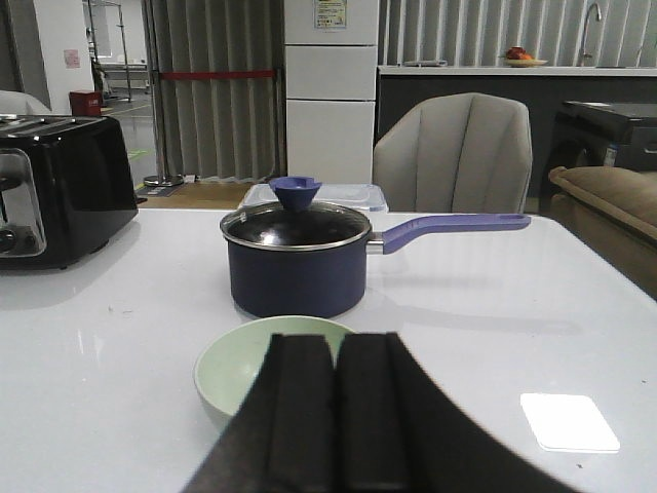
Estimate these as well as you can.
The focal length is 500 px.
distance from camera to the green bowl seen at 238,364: 433 mm.
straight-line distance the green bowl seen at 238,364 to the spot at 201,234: 415 mm.
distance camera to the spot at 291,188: 560 mm.
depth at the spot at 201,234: 813 mm.
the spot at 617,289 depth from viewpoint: 636 mm.
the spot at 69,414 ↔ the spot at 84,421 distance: 18 mm.
